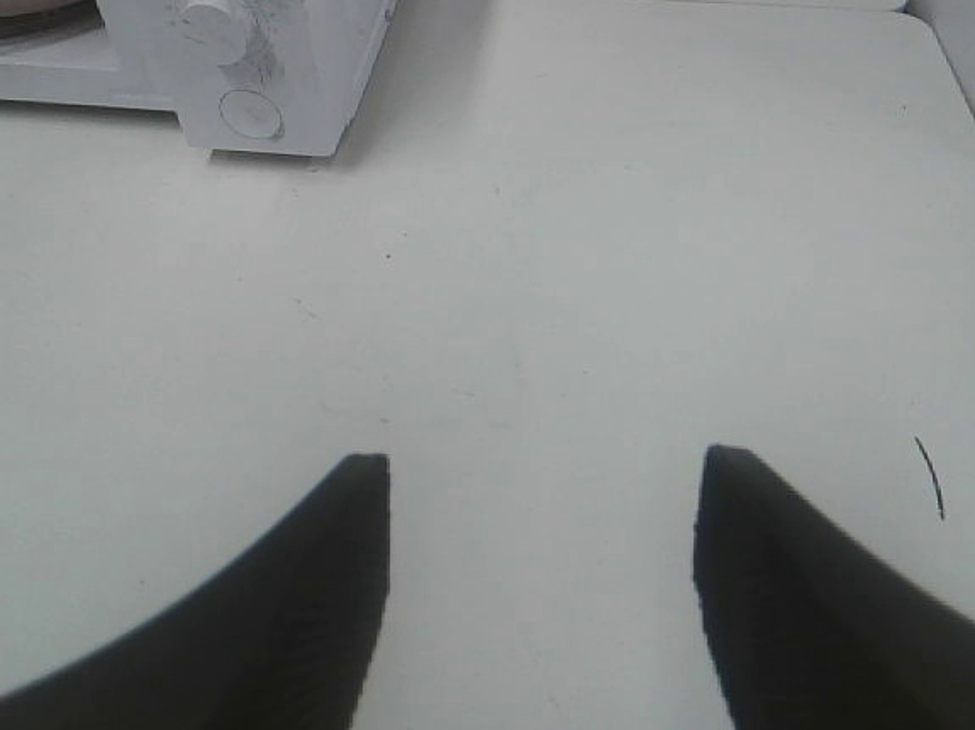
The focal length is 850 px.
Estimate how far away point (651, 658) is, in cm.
35.2
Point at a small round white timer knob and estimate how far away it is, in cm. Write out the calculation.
Pixel: (221, 26)
Opposite edges: (195, 49), (243, 2)
Apparent size = sqrt((243 - 195)^2 + (49 - 2)^2) = 67 px
Actual size: about 3.7 cm
Depth = focal length * actual size / apparent size = 850 * 3.7 / 67 = 46.9 cm
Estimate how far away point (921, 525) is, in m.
0.394
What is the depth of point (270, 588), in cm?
8.1
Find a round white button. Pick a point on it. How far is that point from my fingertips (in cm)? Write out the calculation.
Where the fingertips would meet: pixel (544, 512), depth: about 12.0 cm
Round white button: pixel (250, 112), depth: about 50.3 cm
Forward = object depth - fingertip depth = 50.3 - 12.0 = 38.3 cm
Right of the fingertips: about -17.3 cm
Down from the fingertips: about -13.7 cm
Total distance = sqrt(forward^2 + right^2 + down^2) = sqrt(38.3^2 + (-17.3)^2 + (-13.7)^2) = 44.2 cm
